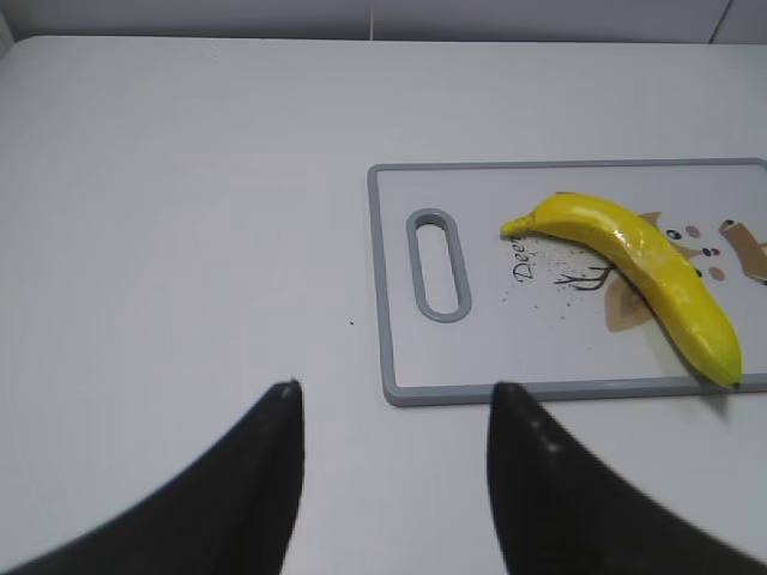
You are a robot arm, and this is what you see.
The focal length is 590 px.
1. How far is the board at <396, 361> in front of your fingers, counting only the direction they point? In millimetres, please.
roughly 250 millimetres
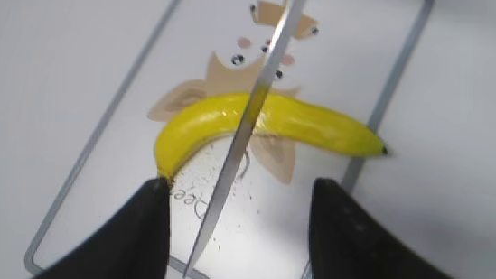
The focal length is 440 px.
2. How far is the banana at <319, 127> in front of your fingers, counting only the direction they point? In millimetres, please.
roughly 222 millimetres
